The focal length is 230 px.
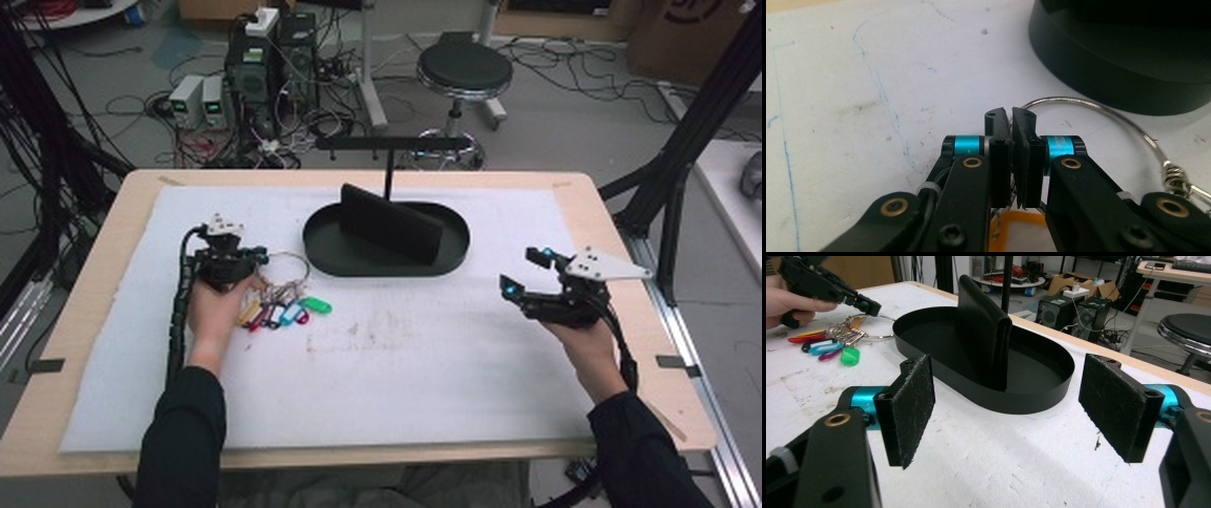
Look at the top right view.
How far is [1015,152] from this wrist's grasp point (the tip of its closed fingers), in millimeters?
22

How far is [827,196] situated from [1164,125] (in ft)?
0.639

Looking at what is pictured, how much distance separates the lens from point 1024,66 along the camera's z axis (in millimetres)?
165

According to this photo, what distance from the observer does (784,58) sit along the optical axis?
158mm

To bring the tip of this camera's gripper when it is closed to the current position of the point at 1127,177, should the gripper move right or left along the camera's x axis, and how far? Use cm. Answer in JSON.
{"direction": "right", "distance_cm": 6.5}

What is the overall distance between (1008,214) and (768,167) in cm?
12.1

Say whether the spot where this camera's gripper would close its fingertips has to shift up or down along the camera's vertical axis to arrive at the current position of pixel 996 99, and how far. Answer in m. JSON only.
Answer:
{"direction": "up", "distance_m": 0.025}

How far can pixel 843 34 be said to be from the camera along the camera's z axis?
17.6cm

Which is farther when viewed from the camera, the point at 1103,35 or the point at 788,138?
the point at 1103,35

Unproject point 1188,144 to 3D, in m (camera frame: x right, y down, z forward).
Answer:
(0.121, 0.011, 0.136)

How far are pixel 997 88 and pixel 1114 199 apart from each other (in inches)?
4.31

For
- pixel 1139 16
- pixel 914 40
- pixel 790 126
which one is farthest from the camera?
pixel 1139 16

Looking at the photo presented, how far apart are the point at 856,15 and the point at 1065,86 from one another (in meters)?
0.180

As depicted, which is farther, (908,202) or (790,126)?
(790,126)

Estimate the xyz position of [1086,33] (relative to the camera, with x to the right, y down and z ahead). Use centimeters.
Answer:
(8.4, -7.9, 19.3)

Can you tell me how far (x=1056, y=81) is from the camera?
0.519 ft

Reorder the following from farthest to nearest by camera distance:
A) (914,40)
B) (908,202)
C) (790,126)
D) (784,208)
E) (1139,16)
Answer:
(1139,16), (914,40), (790,126), (784,208), (908,202)

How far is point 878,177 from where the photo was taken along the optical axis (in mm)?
114

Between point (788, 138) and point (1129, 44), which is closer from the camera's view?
point (788, 138)

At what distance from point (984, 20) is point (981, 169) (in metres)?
0.164

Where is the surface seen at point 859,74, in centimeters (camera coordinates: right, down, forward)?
(-8.7, -3.4, 15.3)

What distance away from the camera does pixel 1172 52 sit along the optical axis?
0.186 metres

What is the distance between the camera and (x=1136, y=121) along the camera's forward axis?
144 millimetres

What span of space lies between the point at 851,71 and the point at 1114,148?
0.576 ft

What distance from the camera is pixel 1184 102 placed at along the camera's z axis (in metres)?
0.138

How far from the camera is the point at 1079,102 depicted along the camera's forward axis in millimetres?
149

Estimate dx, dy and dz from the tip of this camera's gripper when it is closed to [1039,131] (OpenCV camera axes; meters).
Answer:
(0.020, -0.004, 0.021)
